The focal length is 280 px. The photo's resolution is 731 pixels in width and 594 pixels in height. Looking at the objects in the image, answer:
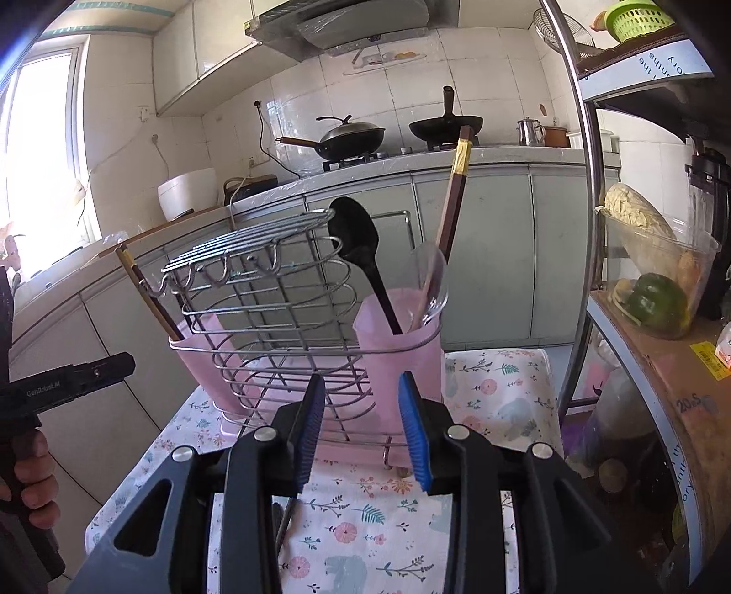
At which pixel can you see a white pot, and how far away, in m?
[188, 192], 1.018 m

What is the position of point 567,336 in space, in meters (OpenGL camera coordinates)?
(0.834, -0.101, -0.935)

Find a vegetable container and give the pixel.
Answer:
(654, 283)

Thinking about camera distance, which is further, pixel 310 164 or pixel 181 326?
pixel 310 164

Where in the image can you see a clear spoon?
(432, 279)

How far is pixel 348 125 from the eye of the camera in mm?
1014

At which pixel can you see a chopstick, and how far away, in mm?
(455, 192), 154 mm

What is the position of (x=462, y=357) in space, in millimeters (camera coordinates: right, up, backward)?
(131, -61, -357)

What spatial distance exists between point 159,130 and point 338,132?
3.750 ft

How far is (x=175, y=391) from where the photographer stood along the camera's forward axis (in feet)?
2.546

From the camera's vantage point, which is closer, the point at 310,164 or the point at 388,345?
the point at 388,345

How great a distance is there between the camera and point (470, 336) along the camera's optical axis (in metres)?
1.057

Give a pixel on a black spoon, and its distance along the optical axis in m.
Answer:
(359, 247), 0.200 m

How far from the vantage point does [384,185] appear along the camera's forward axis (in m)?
0.861

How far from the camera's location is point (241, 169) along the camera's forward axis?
4.921 ft

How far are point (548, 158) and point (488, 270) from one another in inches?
17.72

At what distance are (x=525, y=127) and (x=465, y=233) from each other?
1.989 ft

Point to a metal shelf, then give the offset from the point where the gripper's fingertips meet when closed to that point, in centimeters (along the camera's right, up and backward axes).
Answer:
(590, 206), offset (39.3, 22.0, -21.8)

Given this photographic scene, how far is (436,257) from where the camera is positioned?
158 mm

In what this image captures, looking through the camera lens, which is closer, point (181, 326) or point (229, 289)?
point (181, 326)

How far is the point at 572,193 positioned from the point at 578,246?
0.619 feet

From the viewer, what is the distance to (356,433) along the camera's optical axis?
236 millimetres

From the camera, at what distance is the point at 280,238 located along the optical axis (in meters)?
0.147
